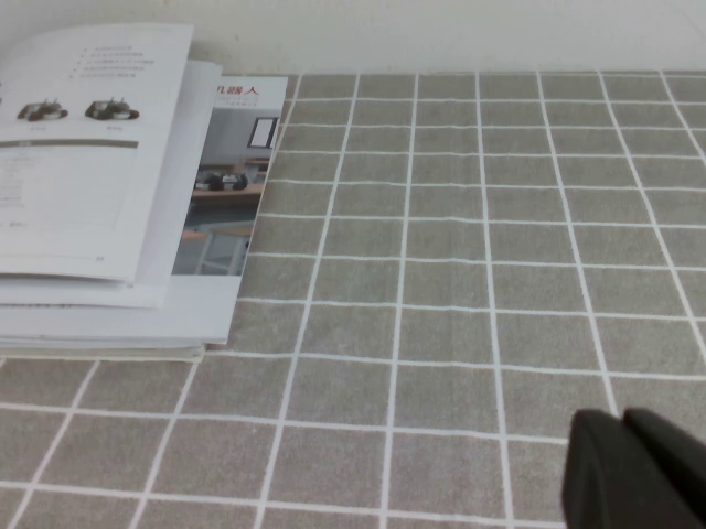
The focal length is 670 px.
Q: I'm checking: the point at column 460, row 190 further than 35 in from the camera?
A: nope
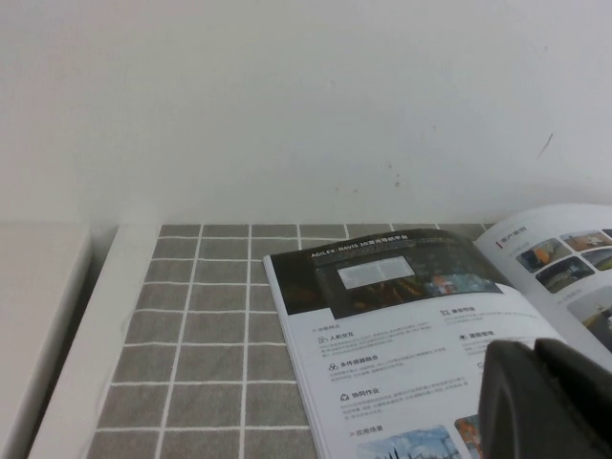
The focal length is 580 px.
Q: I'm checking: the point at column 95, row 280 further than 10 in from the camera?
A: yep
